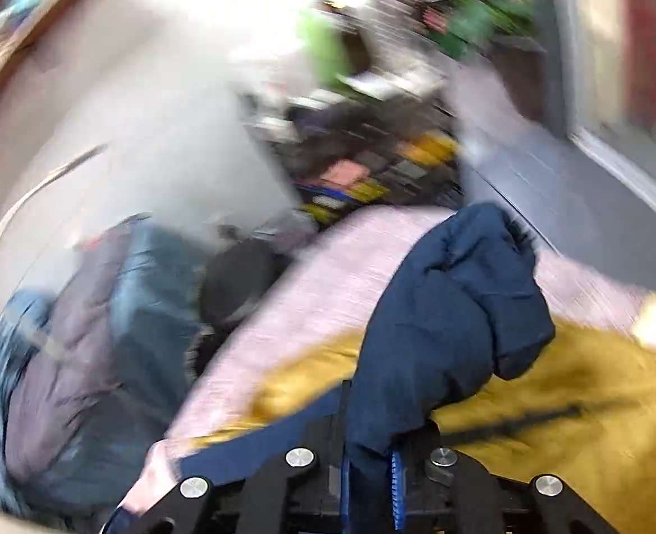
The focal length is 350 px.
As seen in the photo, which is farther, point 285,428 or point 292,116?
point 292,116

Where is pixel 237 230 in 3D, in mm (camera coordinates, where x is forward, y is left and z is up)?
(1367, 368, 153)

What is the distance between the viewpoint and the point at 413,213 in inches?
18.17

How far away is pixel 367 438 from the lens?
0.081m

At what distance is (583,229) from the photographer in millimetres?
1070

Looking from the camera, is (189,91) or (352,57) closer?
(352,57)

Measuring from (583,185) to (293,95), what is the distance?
4.310 feet

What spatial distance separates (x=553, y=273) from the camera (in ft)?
0.960

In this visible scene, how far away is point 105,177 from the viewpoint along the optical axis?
104.1 cm

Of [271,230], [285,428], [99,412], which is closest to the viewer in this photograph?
[285,428]

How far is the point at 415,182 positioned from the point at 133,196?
1025mm

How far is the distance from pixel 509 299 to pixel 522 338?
0.040 feet

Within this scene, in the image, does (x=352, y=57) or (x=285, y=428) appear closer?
(x=285, y=428)

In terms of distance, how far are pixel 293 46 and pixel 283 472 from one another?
0.680 metres

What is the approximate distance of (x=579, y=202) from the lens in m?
1.146

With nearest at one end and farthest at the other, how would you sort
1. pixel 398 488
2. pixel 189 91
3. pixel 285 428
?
1. pixel 398 488
2. pixel 285 428
3. pixel 189 91

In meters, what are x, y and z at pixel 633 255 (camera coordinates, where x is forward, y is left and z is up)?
(0.899, -1.113, 0.079)

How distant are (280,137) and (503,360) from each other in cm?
57.7

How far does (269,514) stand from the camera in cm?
5.6

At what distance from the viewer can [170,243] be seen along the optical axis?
111.8 centimetres

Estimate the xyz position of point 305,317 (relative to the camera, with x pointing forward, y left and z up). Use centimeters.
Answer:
(42.0, 2.8, -6.2)

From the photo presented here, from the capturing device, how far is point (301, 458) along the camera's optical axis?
75mm

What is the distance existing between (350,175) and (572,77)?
135.8 centimetres
